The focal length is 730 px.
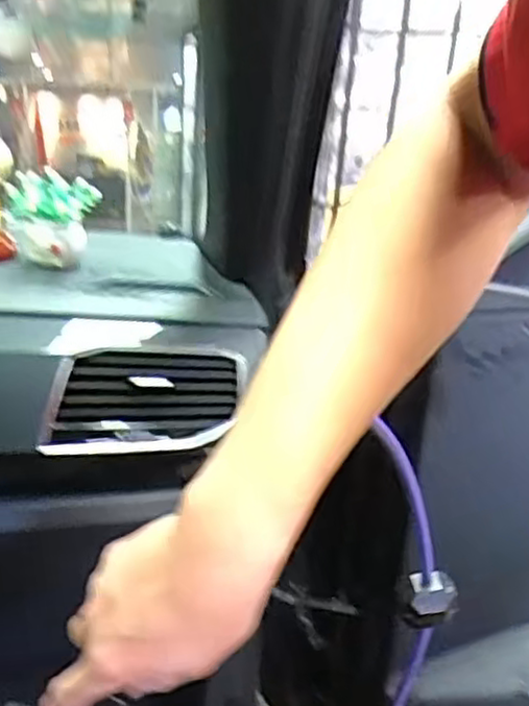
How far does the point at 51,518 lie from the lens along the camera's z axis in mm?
576

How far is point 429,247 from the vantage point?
0.381 meters

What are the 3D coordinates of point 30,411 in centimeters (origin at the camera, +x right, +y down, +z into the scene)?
(-18.6, 4.6, 56.8)

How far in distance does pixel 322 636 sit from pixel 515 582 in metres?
0.302

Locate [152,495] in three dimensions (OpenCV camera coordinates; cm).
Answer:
(-9.4, 12.1, 60.5)

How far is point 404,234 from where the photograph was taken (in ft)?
1.242

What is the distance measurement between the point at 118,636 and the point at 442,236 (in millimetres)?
257

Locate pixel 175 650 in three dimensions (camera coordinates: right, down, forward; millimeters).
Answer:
(-45, 153, 354)

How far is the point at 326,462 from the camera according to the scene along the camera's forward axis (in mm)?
369

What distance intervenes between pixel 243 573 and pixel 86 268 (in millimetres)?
423

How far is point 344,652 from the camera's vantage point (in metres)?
0.975

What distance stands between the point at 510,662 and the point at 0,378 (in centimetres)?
62.9

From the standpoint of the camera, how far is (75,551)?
598 millimetres

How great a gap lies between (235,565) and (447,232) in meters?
0.191

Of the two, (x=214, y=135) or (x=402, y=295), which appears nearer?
(x=402, y=295)

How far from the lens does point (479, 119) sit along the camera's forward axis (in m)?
0.395

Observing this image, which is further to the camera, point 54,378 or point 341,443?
point 54,378

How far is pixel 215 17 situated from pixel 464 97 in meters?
0.164

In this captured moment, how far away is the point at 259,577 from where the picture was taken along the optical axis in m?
0.353

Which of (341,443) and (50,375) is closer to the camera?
(341,443)

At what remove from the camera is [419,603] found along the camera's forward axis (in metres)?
0.636
